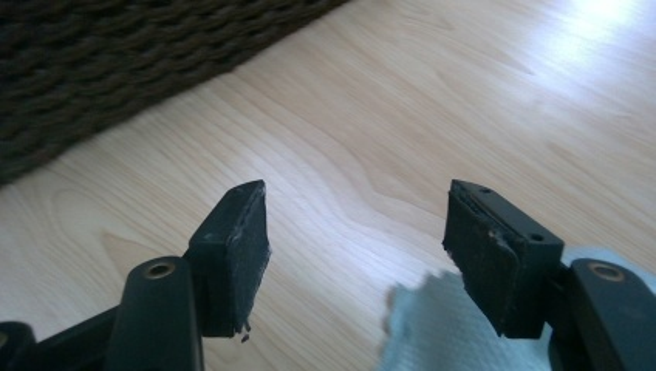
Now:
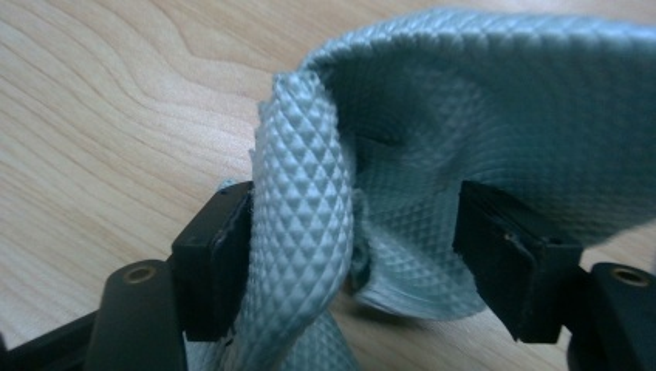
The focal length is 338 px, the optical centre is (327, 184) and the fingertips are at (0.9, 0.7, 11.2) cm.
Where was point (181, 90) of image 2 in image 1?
[371, 217]
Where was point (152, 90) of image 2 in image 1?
[352, 214]
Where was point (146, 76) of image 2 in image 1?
[347, 204]
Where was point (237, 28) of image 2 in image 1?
[404, 176]
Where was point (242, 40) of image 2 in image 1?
[408, 185]
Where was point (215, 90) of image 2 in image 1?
[393, 220]
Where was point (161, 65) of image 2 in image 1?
[357, 197]
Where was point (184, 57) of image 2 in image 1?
[372, 193]
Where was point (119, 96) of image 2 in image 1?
[331, 216]
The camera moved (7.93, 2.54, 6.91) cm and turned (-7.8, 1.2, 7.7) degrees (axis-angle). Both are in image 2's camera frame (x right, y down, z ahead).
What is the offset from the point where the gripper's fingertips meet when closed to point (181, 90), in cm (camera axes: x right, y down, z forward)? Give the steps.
In image 1: (371, 217)
Lens distortion: small
With the camera's turn undone = (371, 217) rotated by (7.8, -1.2, -7.7) degrees = (365, 165)
Disparity in x = 365 − 181 = 184 px
Pixels from centre = 365 − 327 = 38 px
Depth = (focal length × move right − pixels from centre × move ahead) / disparity = (338 × 7.93 − 38 × 6.91) / 184 = (2680.34 − 262.58) / 184 = 2417.76 / 184 = 13.1 cm
Right of the camera = (x − centre x) × depth / focal length = (181 − 327) × 13.1 / 338 = -5.7 cm
Down from the camera = (y − centre y) × depth / focal length = (90 − 184) × 13.1 / 338 = -3.6 cm
From the fingertips = (right, down, depth) − fingertips = (-5.7, -3.6, 13.1) − (0.9, 0.7, 11.2) = (-6.6, -4.3, 1.9) cm
Between the fingers? no
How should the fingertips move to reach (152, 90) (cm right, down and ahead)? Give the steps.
In image 1: (352, 214)
Lens distortion: small
With the camera's turn undone = (352, 214) rotated by (7.8, -1.2, -7.7) degrees = (346, 165)
Disparity in x = 346 − 152 = 194 px
Pixels from centre = 346 − 327 = 19 px
Depth = (focal length × move right − pixels from centre × move ahead) / disparity = (338 × 7.93 − 19 × 6.91) / 194 = (2680.34 − 131.29) / 194 = 2549.05 / 194 = 13.1 cm
Right of the camera = (x − centre x) × depth / focal length = (152 − 327) × 13.1 / 338 = -6.8 cm
Down from the camera = (y − centre y) × depth / focal length = (90 − 184) × 13.1 / 338 = -3.6 cm
From the fingertips = (right, down, depth) − fingertips = (-6.8, -3.6, 13.1) − (0.9, 0.7, 11.2) = (-7.7, -4.3, 1.9) cm
Between the fingers? no
